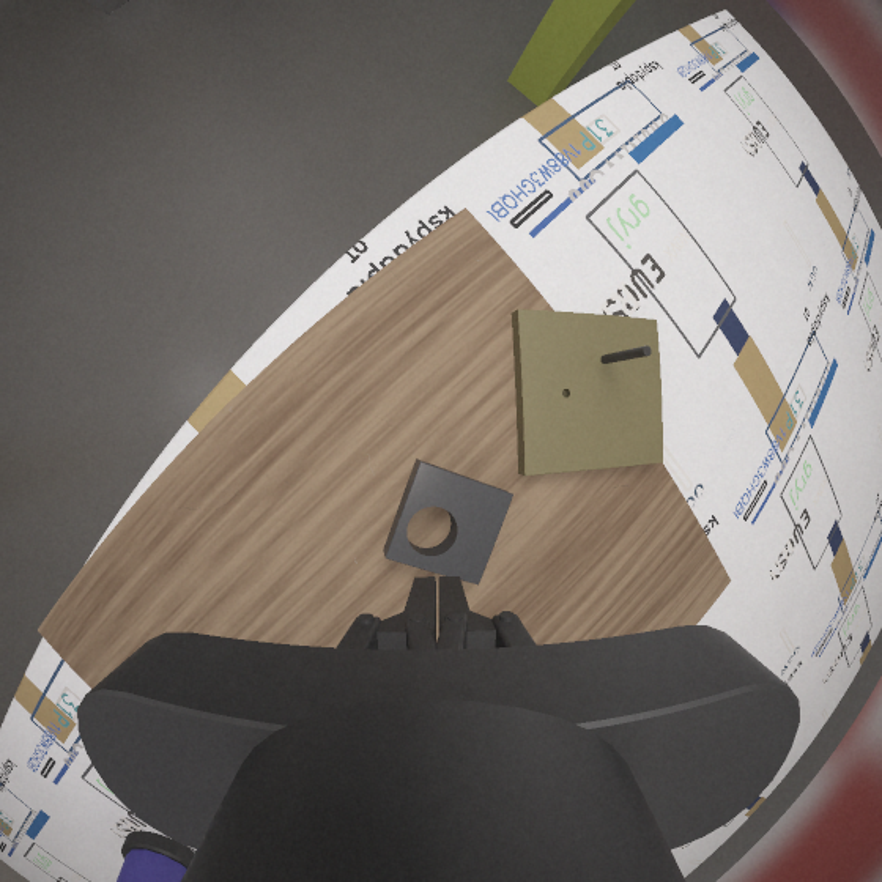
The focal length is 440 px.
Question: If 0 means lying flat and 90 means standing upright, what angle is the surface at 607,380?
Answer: 0 degrees

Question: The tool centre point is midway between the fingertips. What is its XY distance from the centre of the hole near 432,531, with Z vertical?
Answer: 0.018 meters

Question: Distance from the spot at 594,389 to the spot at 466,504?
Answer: 0.118 meters

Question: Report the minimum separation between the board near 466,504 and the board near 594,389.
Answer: 0.014 meters

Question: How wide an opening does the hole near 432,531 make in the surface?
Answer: 0.032 meters

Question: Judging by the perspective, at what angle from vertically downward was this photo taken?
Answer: 12 degrees

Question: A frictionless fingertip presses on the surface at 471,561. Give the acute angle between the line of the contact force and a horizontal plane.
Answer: 90 degrees

